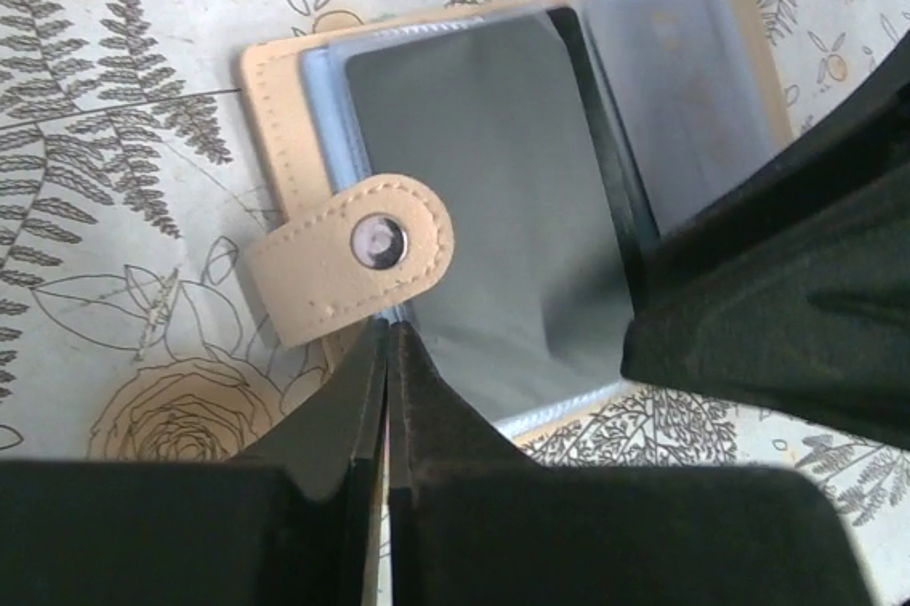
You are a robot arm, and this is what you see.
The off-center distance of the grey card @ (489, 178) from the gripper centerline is 2.3 cm to the right.
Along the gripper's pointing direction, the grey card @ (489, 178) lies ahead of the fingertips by 3.5 cm.
